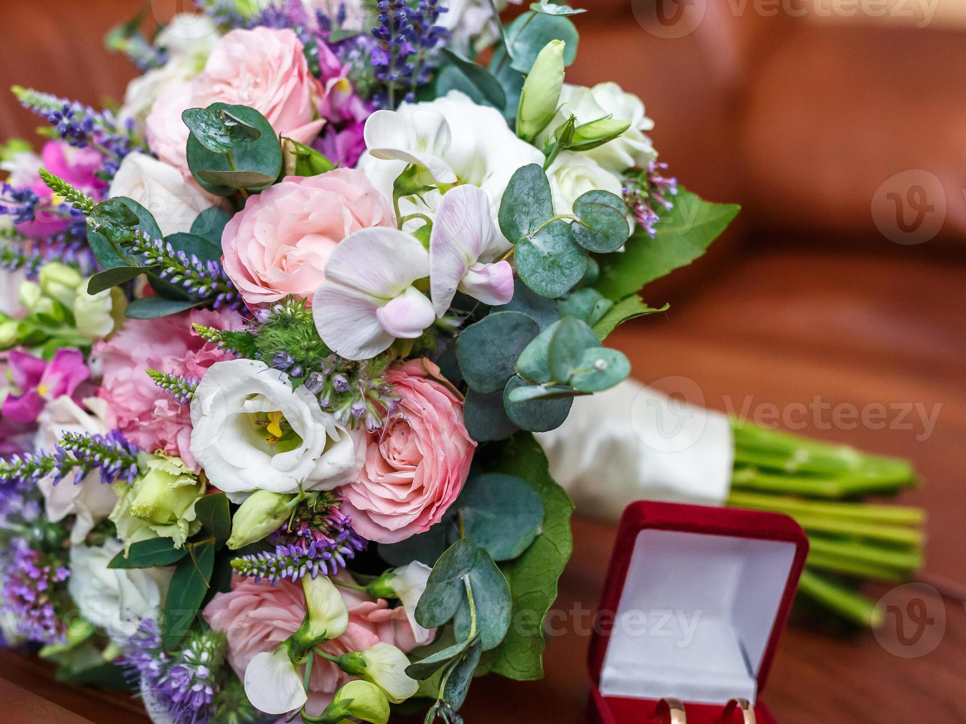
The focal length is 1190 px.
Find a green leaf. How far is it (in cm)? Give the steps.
Pixel: (533, 561)
Edge pixels: (527, 678), (535, 441)
Size in pixels = √((535 − 527)² + (678 − 441)²) = 237 px
Physical size ≈ 7.0 cm
Depth = focal length × physical size ÷ size in pixels = 1190 × 7.0 ÷ 237 = 35.1 cm
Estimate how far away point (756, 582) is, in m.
0.40
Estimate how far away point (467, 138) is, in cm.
33.9
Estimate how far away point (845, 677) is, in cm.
46.3
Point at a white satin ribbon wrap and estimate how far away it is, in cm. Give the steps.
Pixel: (639, 451)
Edge pixels: (542, 447), (733, 452)
Size in pixels = √((733 − 542)² + (452 − 447)²) = 191 px
Physical size ≈ 8.2 cm
Depth = focal length × physical size ÷ size in pixels = 1190 × 8.2 ÷ 191 = 51.1 cm
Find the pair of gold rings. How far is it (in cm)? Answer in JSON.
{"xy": [722, 721], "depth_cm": 37.7}
